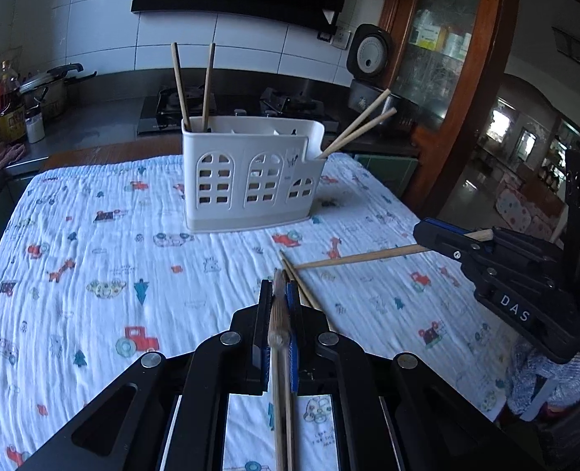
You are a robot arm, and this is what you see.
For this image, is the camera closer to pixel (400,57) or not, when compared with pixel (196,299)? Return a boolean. false
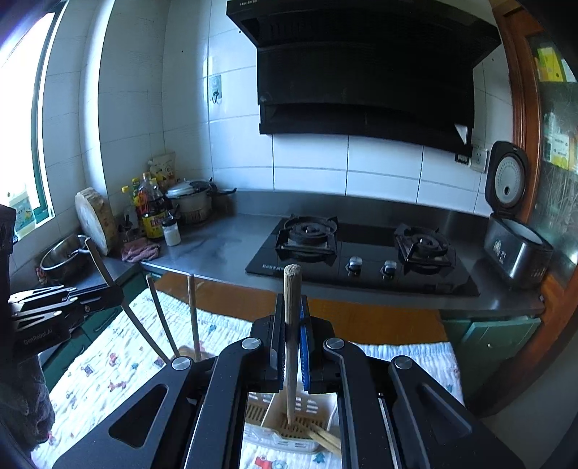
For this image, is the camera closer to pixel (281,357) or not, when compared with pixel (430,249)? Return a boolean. true
